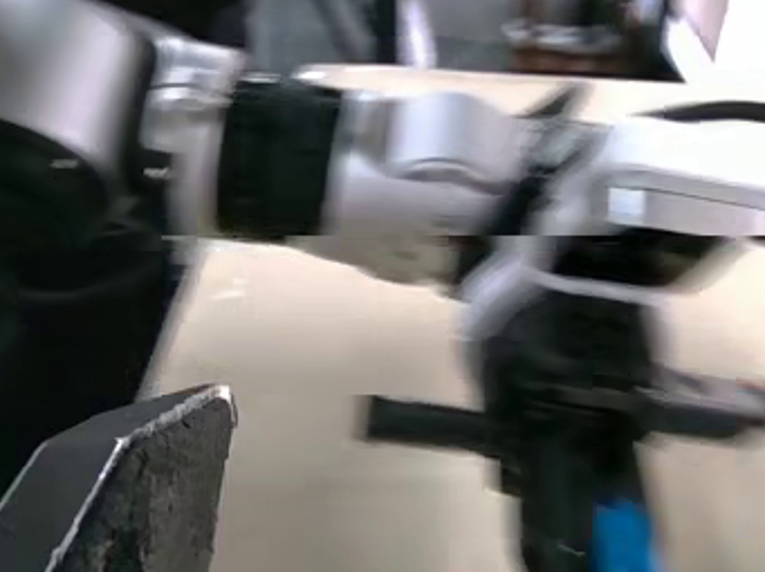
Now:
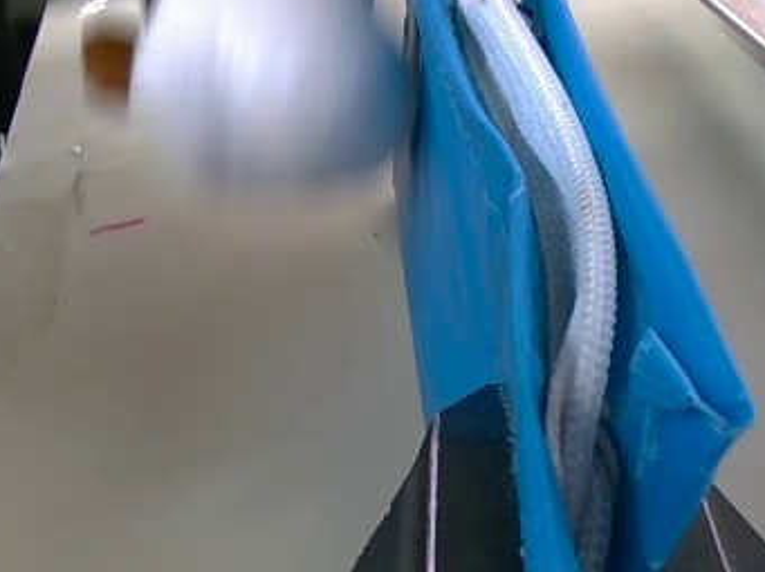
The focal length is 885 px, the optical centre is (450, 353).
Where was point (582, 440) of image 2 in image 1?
moved
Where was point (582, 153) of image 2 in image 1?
moved
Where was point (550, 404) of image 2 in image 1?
moved
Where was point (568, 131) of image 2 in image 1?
moved
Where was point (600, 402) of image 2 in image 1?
moved
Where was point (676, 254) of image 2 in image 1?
moved
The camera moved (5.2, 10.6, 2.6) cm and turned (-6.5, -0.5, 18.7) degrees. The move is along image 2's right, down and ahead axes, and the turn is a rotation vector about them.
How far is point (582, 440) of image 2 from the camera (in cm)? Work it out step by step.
Same point in image 1: it moved, so can't triangulate
Estimated depth ≈ 7.0 cm
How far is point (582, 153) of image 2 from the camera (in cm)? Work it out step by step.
Same point in image 1: it moved, so can't triangulate
Estimated depth ≈ 8.4 cm
